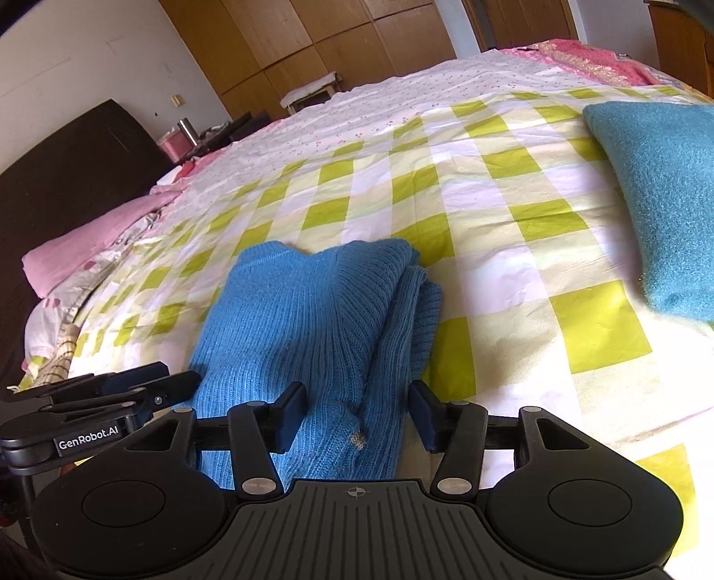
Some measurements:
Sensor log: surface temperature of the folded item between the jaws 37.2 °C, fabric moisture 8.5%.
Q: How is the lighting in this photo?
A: Bright on the bed, with darker areas at the left.
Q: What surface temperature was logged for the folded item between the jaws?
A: The logged surface temperature was 37.2 °C.
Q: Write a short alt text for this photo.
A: Robot gripper reaching a folded blue knit garment on a checked bed.
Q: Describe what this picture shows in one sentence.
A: A black two-jawed gripper is positioned at a folded blue ribbed knit garment on a bed with a yellow-green and white checked cover, with another folded teal item to the right.
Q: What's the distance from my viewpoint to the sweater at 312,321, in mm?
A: approx. 196 mm
